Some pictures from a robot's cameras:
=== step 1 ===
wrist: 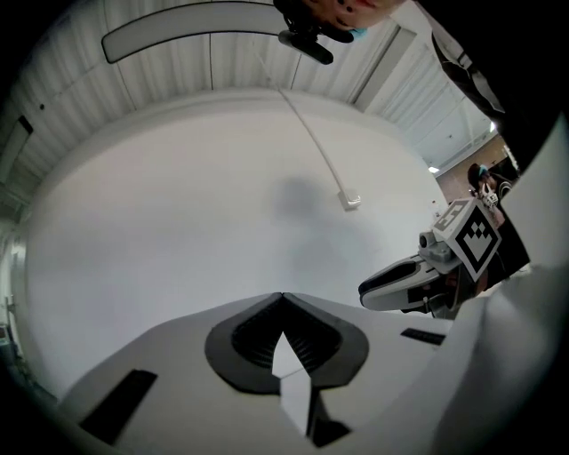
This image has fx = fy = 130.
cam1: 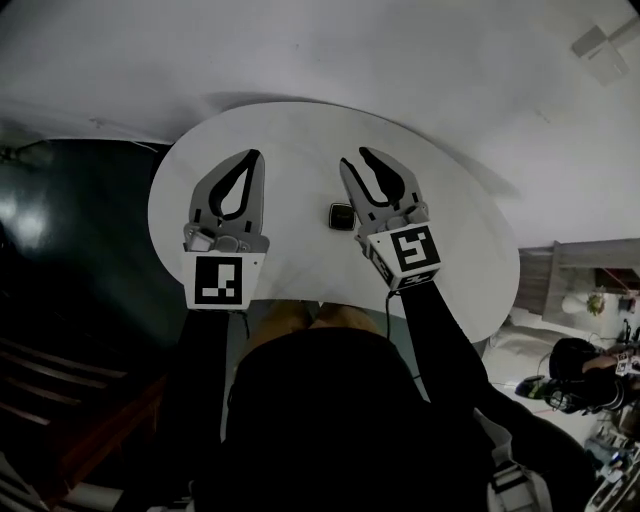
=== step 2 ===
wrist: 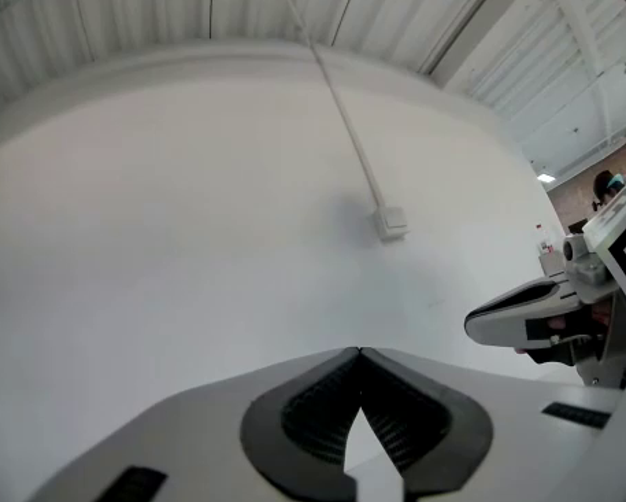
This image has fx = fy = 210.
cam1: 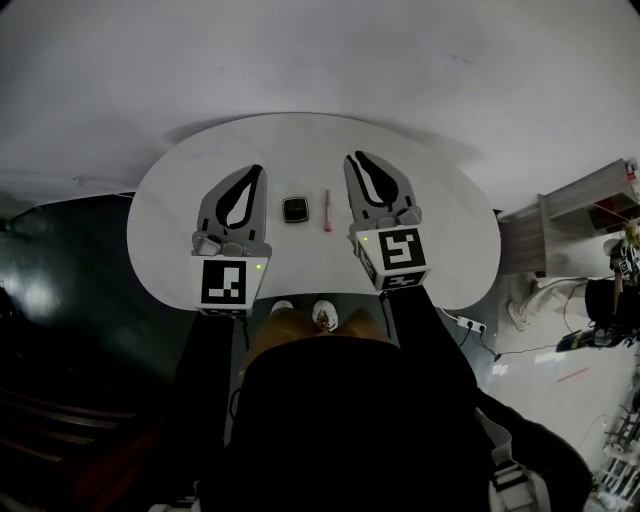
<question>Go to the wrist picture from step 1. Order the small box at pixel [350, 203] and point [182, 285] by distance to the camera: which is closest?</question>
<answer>point [182, 285]</answer>
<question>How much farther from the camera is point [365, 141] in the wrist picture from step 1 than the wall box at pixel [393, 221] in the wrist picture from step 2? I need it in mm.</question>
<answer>311</answer>
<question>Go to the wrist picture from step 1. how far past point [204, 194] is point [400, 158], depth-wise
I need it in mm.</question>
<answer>469</answer>
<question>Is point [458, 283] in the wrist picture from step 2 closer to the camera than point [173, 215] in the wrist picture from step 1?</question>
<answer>no</answer>
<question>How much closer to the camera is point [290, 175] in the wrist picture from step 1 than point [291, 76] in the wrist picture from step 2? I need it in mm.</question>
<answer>185</answer>
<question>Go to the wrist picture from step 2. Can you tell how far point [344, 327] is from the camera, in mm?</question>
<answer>467</answer>
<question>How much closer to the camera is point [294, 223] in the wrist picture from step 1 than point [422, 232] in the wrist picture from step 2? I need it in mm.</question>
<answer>97</answer>
